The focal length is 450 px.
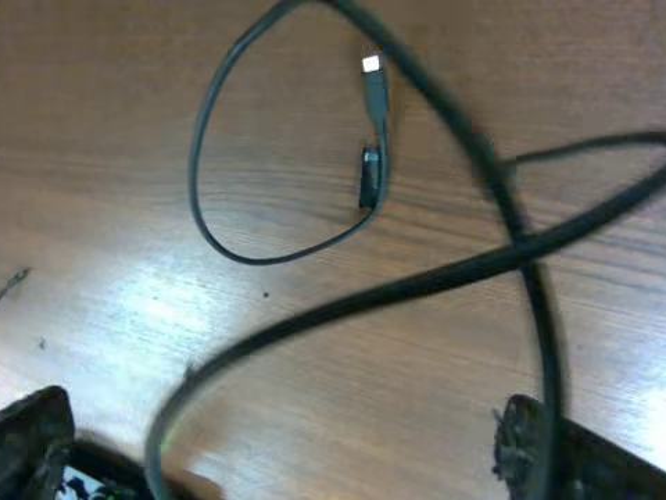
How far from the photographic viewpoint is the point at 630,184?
0.740 ft

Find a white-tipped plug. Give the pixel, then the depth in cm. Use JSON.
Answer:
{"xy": [372, 64], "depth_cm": 24.3}

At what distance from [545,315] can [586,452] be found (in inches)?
8.02

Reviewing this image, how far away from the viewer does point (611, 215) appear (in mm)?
233

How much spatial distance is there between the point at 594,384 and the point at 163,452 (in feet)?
1.276

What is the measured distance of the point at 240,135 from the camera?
289 mm

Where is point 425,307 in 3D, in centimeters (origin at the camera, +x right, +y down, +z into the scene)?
(5.6, 3.6, 28.5)

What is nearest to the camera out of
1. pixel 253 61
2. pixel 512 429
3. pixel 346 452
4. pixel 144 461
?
pixel 512 429

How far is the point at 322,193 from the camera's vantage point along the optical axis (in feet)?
0.927

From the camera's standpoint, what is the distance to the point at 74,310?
1.374 feet

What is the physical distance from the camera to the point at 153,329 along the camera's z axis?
386 mm

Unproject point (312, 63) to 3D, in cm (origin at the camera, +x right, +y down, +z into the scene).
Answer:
(-1.2, -10.7, 25.7)

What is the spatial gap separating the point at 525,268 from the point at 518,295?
1.6 cm

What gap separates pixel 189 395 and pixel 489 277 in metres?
0.280

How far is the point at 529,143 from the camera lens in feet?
0.768

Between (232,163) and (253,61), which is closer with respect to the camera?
(253,61)

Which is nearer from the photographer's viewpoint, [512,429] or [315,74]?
[512,429]

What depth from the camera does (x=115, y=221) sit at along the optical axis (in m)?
0.357
